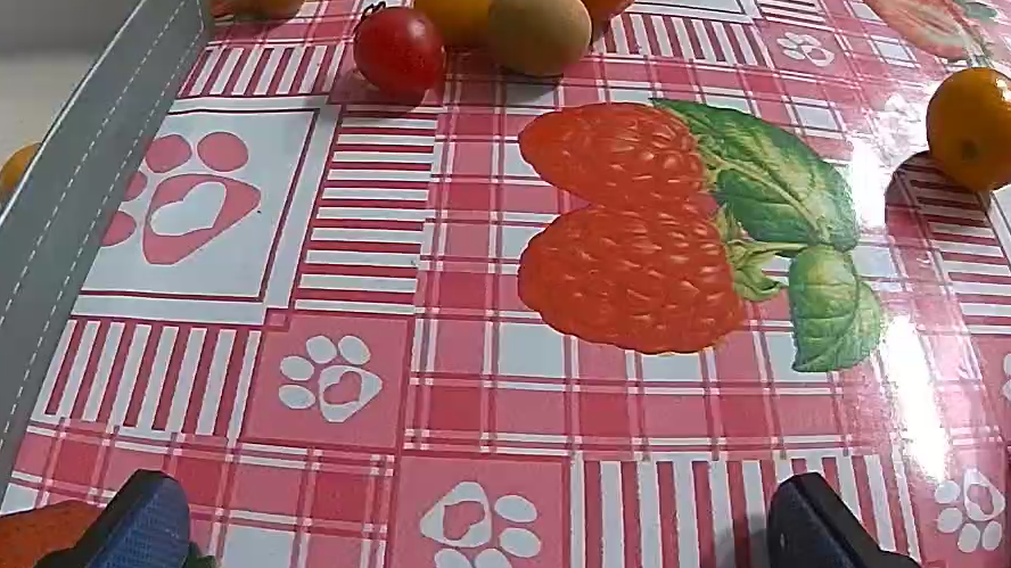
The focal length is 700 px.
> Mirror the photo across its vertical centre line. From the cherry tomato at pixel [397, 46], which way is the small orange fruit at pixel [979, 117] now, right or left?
Left
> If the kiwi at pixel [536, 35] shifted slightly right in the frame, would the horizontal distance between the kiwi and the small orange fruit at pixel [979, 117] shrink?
Yes
